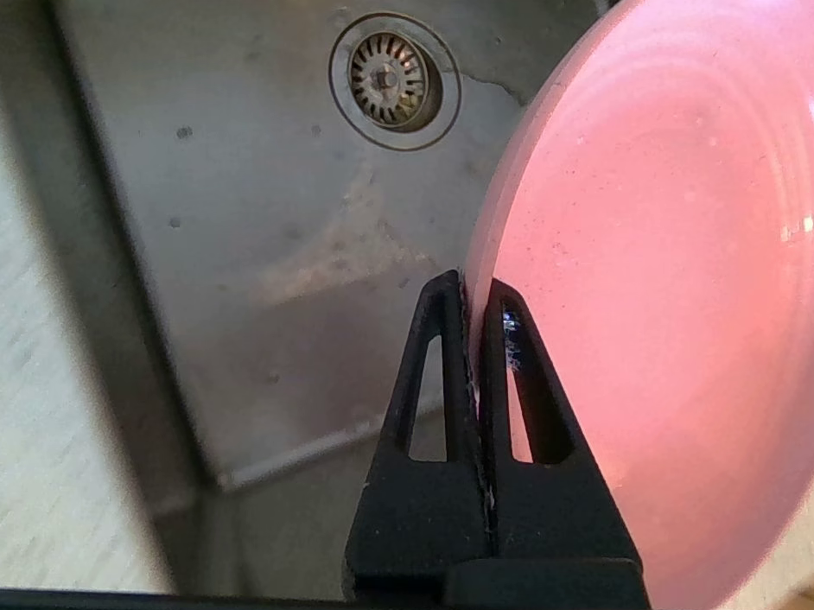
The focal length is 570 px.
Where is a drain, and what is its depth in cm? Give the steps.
Pixel: (394, 71)
Opposite edges: (344, 31), (445, 132)
Size in the image = √((445 − 344)² + (132 − 31)²) = 143 px
True size ≈ 11.0 cm
Depth = focal length × true size / size in the image = 570 × 11.0 / 143 = 43.8 cm
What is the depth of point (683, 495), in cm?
19.0
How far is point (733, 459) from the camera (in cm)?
19.8
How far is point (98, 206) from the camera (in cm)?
36.1
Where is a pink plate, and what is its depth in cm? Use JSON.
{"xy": [678, 233], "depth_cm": 17.6}
